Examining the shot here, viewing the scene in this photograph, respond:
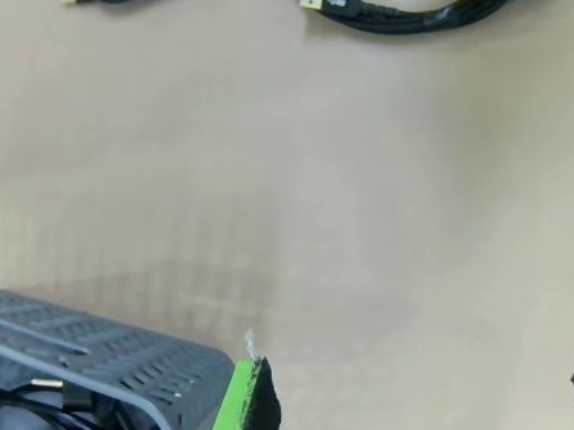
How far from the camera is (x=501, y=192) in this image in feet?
0.99

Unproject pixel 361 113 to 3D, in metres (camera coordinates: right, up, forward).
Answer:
(0.043, 0.060, 0.320)

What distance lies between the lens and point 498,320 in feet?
0.99

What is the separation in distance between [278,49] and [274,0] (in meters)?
0.03

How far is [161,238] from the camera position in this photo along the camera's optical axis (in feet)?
1.12

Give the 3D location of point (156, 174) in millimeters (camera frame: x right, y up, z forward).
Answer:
(-83, 25, 344)

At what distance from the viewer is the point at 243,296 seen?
13.05 inches

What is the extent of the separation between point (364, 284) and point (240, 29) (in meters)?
0.17

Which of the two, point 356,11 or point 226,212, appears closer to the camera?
point 356,11

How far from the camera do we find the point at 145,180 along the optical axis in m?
0.34

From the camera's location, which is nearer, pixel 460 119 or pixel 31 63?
pixel 460 119

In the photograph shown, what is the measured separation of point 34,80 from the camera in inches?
14.36

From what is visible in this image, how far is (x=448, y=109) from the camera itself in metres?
0.31

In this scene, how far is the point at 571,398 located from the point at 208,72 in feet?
0.99

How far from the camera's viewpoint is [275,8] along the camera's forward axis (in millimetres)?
331

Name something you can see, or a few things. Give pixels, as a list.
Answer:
- grey mesh basket [46,328]

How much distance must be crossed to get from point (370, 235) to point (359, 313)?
46 mm
